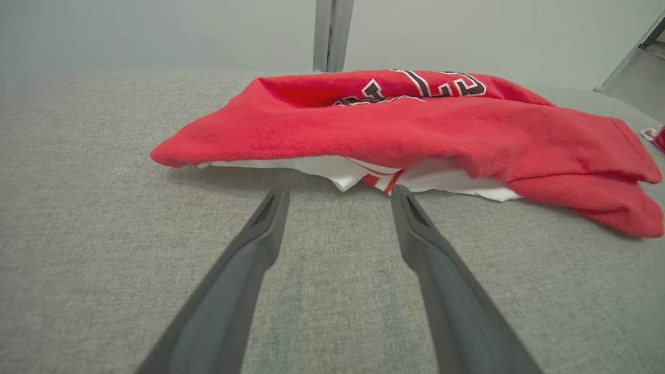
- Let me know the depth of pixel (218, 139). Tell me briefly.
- Pixel (218, 139) has a depth from the camera of 5.7 in.
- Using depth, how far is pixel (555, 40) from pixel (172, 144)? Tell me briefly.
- The distance separating pixel (555, 40) and pixel (172, 144) is roughly 38.3 in.
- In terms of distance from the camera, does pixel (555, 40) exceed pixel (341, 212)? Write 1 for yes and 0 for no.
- 1
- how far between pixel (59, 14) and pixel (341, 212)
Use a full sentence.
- In the real scene, pixel (59, 14) and pixel (341, 212) are separated by 25.8 in, point to point.
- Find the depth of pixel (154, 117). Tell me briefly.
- Measured from the camera, pixel (154, 117) is 8.4 in away.
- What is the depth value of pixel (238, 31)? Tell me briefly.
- Pixel (238, 31) is at a depth of 20.3 in.
